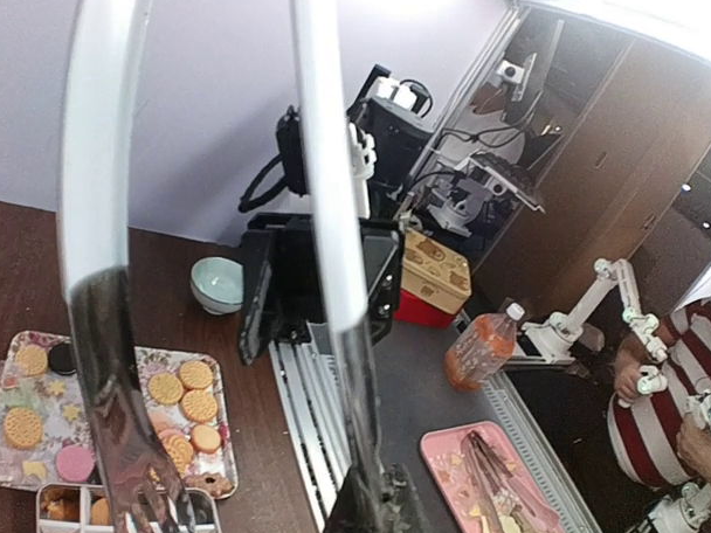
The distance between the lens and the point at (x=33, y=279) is 0.466 metres.
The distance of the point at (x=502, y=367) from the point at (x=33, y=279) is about 0.966 metres.
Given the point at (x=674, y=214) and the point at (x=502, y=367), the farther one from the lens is the point at (x=674, y=214).
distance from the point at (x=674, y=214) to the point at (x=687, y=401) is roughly 3.291 metres
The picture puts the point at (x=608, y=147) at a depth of 2.264 metres.
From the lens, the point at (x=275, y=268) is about 0.242 metres away.
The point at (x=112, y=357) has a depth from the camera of 0.066 metres.
